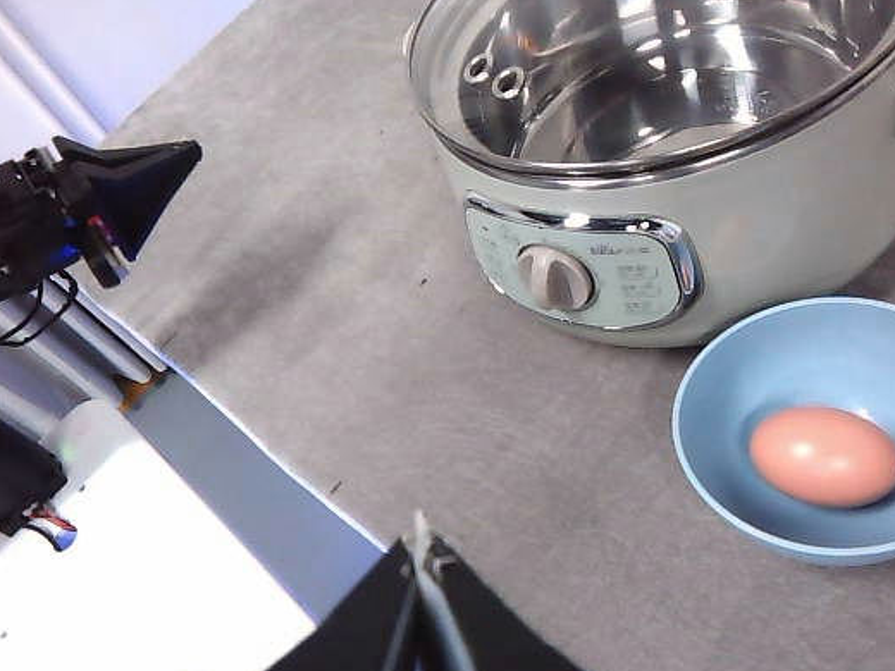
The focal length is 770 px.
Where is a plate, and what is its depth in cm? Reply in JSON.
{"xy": [744, 367], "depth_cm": 35.8}
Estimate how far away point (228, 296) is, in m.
0.588
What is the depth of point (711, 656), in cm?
33.3
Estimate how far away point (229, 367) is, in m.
0.545
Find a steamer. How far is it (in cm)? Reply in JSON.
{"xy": [770, 253], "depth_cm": 33.7}
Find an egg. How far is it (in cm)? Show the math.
Pixel: (827, 455)
Opposite edges: (814, 502), (837, 409)
Size in pixels = √((837 − 814)² + (502 − 409)²) = 96 px
Physical size ≈ 4.1 cm
Depth = focal length × physical size / size in pixels = 770 × 4.1 / 96 = 32.9 cm
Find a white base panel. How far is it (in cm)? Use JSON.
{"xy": [116, 596], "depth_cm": 47.9}
